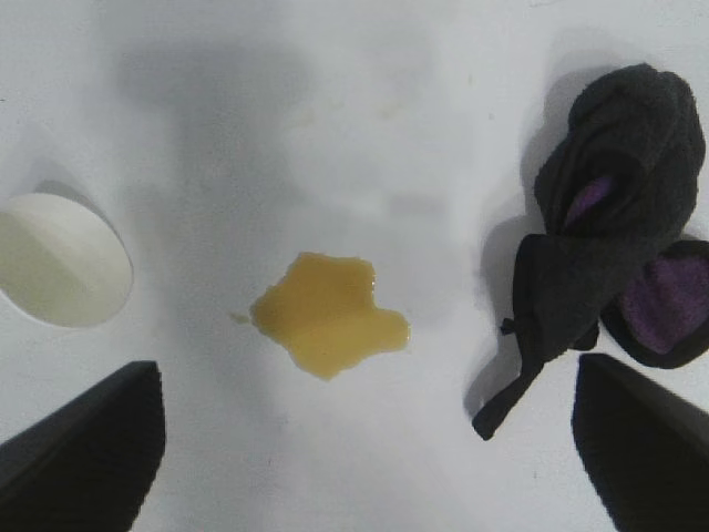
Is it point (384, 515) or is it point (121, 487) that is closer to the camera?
point (121, 487)

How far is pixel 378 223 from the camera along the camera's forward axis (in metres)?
0.26

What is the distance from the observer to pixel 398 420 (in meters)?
0.27

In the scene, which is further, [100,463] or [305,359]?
[305,359]

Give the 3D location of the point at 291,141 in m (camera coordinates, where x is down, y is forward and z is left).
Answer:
(-0.054, 0.273, 0.032)

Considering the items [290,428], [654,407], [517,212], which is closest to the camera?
[654,407]

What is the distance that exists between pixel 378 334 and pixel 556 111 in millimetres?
125

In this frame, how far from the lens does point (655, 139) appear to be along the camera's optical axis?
19.5 centimetres

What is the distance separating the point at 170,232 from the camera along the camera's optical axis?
0.977 ft

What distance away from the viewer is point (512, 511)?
255 millimetres

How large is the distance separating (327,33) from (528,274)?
0.14 m

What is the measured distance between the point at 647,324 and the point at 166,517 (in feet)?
0.85

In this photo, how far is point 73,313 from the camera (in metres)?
0.32

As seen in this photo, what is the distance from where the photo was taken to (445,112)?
25.0 cm

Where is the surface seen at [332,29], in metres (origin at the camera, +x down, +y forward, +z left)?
(-0.103, 0.262, 0.012)

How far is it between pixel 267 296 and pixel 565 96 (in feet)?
0.54

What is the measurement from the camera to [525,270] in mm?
214

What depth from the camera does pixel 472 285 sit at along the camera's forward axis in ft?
0.83

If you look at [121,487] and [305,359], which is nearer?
[121,487]

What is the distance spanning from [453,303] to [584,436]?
0.458ft

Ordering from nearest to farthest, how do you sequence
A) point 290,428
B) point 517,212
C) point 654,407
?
point 654,407, point 517,212, point 290,428

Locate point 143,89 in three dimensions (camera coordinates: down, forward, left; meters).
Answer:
(-0.084, 0.295, 0.111)

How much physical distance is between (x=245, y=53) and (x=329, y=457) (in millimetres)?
201
